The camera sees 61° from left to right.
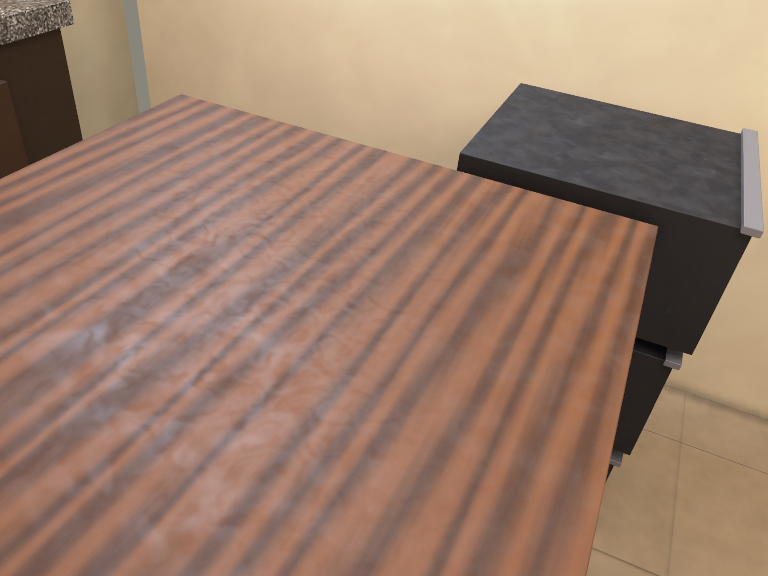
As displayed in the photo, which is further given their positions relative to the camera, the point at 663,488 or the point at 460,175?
the point at 663,488

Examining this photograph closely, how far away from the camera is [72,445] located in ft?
2.063

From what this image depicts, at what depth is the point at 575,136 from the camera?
128.8 cm

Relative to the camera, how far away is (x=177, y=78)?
7.117ft

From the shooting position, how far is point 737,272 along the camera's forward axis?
174.2 cm

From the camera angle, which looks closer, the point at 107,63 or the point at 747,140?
the point at 747,140

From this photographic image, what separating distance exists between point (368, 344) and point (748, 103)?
1.243 meters

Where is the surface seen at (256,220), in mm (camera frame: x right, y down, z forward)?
(-190, -101, 978)

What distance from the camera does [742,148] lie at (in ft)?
4.255

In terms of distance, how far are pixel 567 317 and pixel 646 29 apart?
100.1 centimetres

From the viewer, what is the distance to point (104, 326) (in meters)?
0.765

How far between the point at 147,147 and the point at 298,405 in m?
0.656

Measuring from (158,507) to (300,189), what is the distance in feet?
1.972

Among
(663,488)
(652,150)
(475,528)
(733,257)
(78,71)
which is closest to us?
(475,528)

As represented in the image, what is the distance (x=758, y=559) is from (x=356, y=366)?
1.351 meters

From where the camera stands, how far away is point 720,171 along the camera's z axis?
1.217 metres

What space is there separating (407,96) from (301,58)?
347mm

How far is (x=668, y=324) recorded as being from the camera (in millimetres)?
1192

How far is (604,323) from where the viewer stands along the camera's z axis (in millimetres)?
853

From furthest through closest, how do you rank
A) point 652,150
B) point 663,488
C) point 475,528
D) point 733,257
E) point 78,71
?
1. point 78,71
2. point 663,488
3. point 652,150
4. point 733,257
5. point 475,528

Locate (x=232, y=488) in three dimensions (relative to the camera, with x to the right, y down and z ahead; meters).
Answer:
(-0.140, 0.186, 0.607)

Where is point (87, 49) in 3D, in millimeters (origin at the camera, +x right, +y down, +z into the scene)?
(-1067, -858, 2357)

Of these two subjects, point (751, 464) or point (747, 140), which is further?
point (751, 464)
